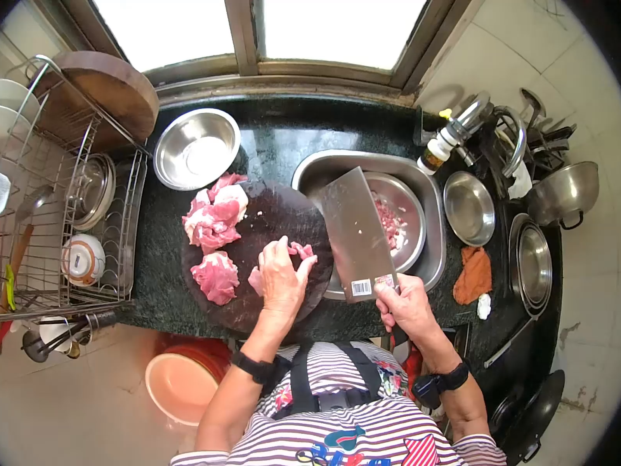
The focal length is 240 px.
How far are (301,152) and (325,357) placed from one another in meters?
0.442

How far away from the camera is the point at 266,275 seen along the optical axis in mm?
375

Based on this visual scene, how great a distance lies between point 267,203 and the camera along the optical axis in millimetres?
477

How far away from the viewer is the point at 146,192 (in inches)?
19.30

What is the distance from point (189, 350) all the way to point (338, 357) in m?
0.832

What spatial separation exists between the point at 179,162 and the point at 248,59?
0.963ft

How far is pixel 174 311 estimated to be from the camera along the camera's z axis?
452mm

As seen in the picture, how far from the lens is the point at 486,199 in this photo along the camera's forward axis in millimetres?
550

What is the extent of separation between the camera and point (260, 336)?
0.323 metres

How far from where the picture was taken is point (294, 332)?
48.1cm

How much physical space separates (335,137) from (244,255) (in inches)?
14.13

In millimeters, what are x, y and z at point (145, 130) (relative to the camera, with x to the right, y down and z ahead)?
(-356, -234, 396)

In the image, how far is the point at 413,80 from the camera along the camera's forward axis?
0.467 m

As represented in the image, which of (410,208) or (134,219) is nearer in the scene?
(134,219)

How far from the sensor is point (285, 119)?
21.50 inches

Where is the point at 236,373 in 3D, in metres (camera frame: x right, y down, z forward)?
(-0.104, 0.204, 0.291)

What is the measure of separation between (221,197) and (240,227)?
71mm

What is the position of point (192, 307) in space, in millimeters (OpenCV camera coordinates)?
(-255, 160, 457)

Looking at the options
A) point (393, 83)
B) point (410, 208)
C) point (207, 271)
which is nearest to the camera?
point (207, 271)

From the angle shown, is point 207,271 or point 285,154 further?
point 285,154

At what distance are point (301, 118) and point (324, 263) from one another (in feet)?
1.163

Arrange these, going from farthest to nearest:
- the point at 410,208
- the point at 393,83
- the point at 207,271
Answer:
the point at 410,208 > the point at 393,83 > the point at 207,271
